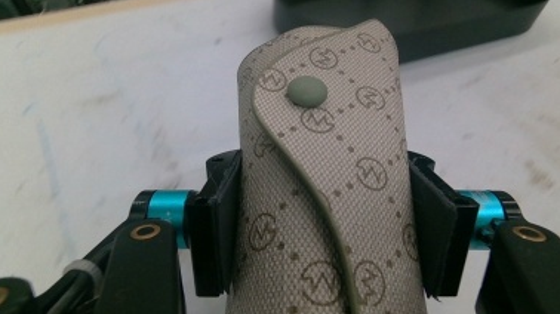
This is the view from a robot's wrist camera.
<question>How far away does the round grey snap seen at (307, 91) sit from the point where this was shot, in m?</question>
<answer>Roughly 0.092 meters.</answer>
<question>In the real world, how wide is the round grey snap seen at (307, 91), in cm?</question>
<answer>1.2 centimeters, roughly.</answer>
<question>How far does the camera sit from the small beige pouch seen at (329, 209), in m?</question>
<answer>0.079 meters from the camera.</answer>
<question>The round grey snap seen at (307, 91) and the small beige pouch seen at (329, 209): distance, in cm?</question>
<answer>Somewhere around 3.5 centimeters.</answer>
